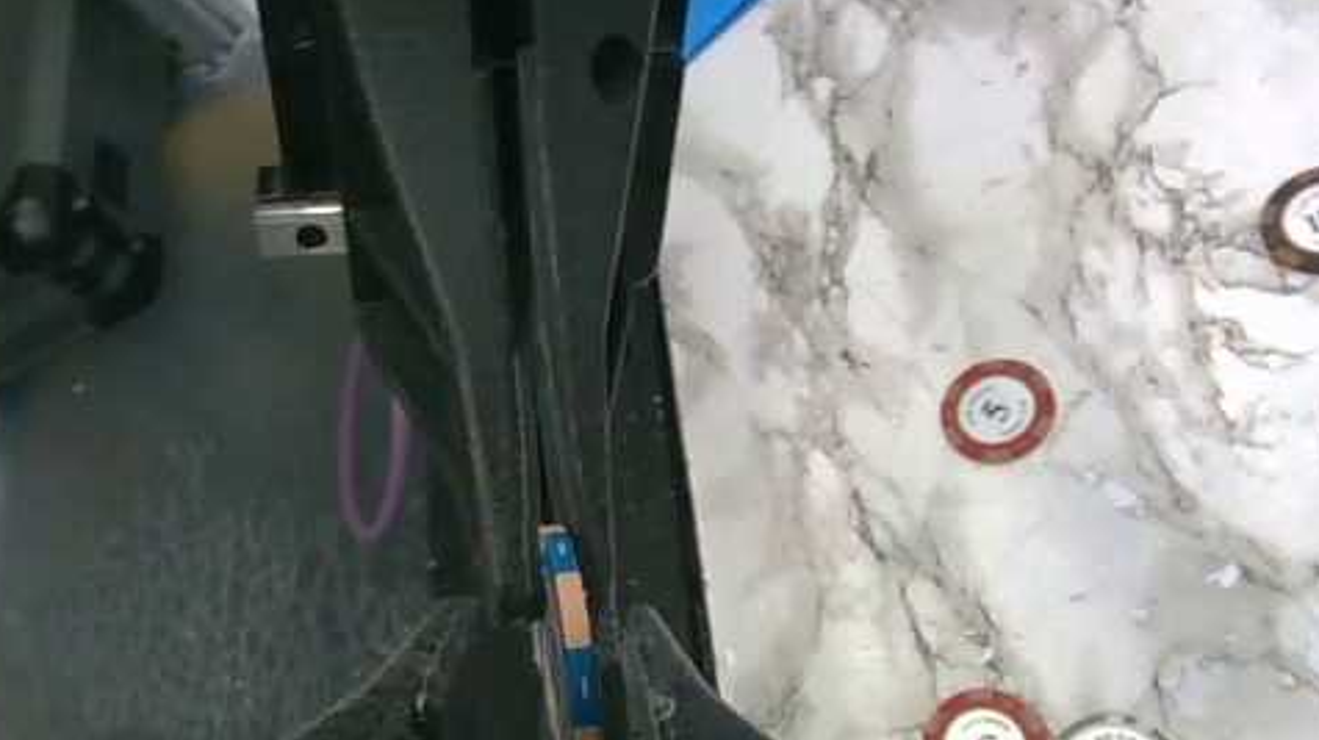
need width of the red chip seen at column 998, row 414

0.04 m

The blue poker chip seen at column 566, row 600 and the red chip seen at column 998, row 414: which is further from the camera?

the red chip

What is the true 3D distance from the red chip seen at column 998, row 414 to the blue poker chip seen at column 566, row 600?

0.29 m

